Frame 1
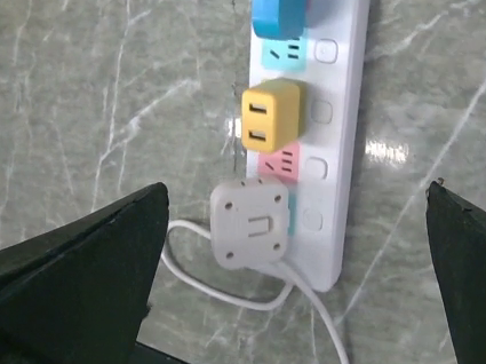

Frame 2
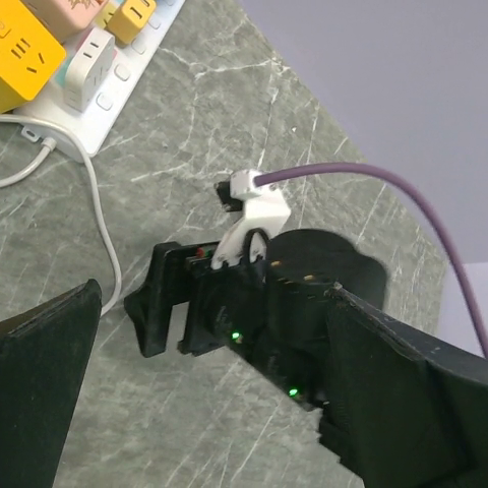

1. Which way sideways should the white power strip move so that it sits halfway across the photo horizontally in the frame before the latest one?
left
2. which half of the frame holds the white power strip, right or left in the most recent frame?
left
